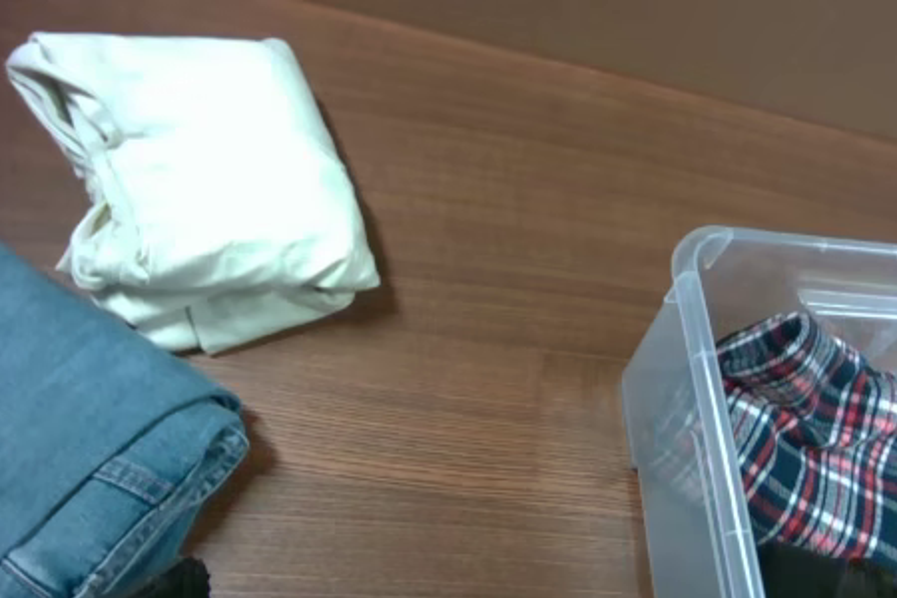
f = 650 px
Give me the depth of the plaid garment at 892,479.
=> About 377 mm
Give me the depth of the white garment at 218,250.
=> About 334 mm
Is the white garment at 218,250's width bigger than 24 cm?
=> Nope
